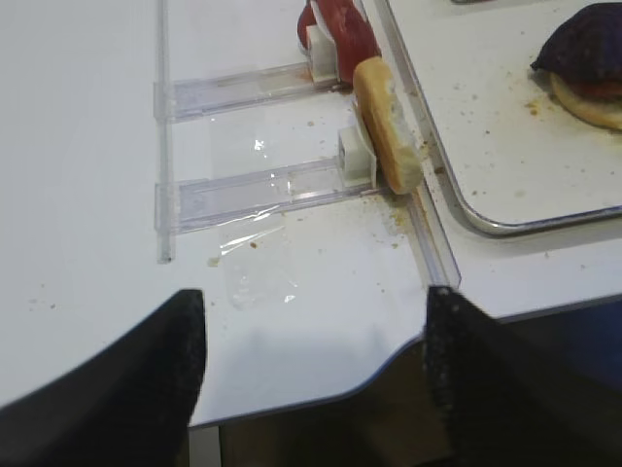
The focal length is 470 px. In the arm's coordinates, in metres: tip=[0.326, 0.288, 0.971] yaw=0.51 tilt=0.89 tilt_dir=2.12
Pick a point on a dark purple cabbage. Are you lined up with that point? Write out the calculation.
Dark purple cabbage: pixel (581, 53)
Going straight down, the gripper lands at: (327, 412)
Offset right in the picture: about 0.178 m
Offset up in the picture: about 0.216 m
Picture right, in the arm's axes = (cos(yaw), sin(yaw)) = (cos(0.51), sin(0.51)) = (0.873, 0.488)
Picture up, in the arm's axes = (-sin(yaw), cos(yaw)) = (-0.488, 0.873)
Move = offset right * picture right + offset up * picture up = 0.178 * (0.873, 0.488) + 0.216 * (-0.488, 0.873) = (0.050, 0.275) m
Goal = tip + move = (0.326, 0.288) + (0.050, 0.275) = (0.376, 0.563) m
Length of the move = sqrt(0.050^2 + 0.275^2) = 0.280 m
Lined up (within 0.02 m)? 0.280 >= 0.02, so no
